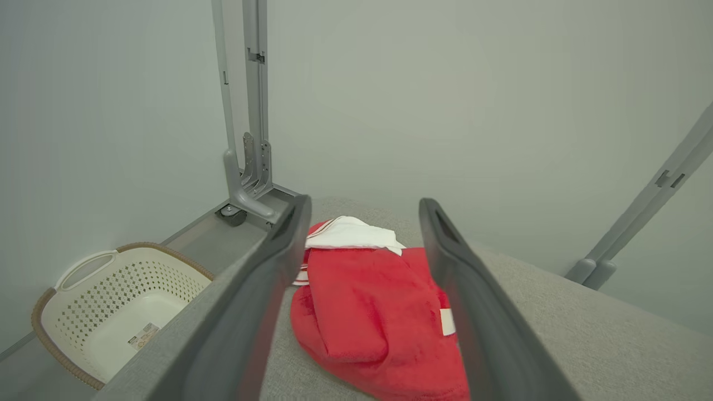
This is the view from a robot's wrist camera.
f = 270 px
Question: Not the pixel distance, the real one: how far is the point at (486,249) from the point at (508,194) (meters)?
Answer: A straight line from the point at (486,249) to the point at (508,194) would be 0.276 m long.

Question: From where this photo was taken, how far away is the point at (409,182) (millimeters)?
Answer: In this image, the depth of the point at (409,182) is roughly 735 mm.

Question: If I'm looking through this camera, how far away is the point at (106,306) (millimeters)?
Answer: The point at (106,306) appears at a camera distance of 545 mm.

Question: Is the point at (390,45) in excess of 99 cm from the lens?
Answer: No.

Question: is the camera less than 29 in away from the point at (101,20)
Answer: Yes.

